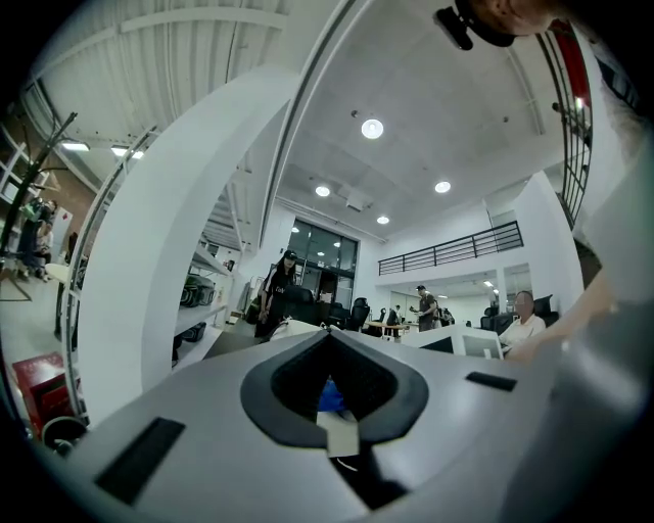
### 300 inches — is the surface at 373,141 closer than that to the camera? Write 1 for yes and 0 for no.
1

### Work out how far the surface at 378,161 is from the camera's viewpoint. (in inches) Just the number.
186.1

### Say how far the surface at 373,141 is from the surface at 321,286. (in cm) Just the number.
575.5

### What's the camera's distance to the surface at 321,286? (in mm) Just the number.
6547

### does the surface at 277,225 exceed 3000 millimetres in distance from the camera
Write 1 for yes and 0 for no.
1

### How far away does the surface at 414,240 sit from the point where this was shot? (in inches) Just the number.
249.5

